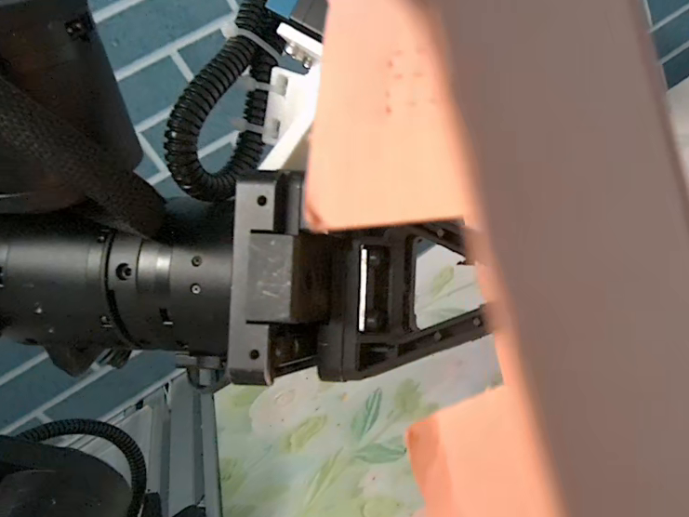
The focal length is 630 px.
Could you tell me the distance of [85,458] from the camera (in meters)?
0.41

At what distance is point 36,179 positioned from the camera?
0.25 metres

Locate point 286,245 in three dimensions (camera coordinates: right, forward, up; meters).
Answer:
(-0.016, 0.221, 0.003)

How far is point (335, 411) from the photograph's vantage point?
0.55m

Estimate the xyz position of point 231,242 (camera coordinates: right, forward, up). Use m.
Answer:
(-0.036, 0.252, 0.005)

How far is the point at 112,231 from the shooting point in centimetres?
26.7

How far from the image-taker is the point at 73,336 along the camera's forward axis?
0.28 m

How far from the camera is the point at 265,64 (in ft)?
0.90

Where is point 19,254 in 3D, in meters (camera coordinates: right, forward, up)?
(-0.107, 0.275, 0.001)

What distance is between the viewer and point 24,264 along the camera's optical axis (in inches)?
10.79

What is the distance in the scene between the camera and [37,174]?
248mm

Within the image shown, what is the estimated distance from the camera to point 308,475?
504 mm

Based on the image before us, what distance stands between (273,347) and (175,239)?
5.9 centimetres
